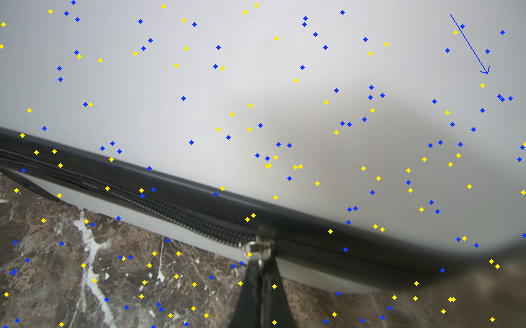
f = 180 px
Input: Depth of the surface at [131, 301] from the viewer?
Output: 16.1 cm.
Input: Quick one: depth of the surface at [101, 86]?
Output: 6.8 cm.
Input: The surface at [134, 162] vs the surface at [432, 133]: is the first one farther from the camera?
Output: Yes.
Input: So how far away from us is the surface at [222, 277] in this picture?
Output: 17.0 cm.
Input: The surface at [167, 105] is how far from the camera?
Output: 6.4 cm.
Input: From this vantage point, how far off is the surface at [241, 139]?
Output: 6.4 cm.
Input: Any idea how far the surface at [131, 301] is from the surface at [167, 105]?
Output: 18.4 cm.
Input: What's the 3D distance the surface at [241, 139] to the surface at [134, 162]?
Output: 5.2 cm.
